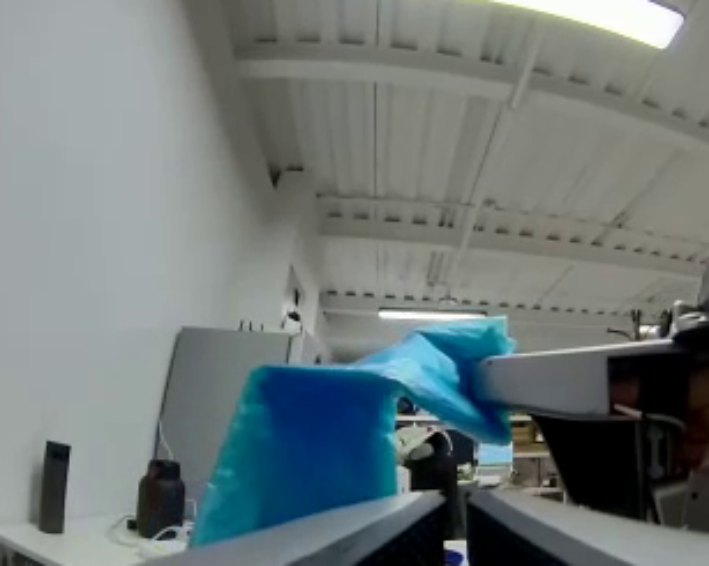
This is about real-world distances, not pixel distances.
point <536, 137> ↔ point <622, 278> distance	2234 millimeters
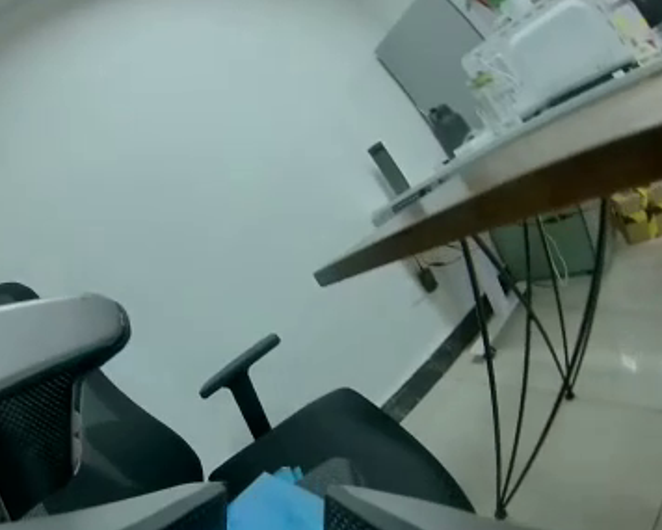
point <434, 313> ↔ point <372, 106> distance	989 millimeters
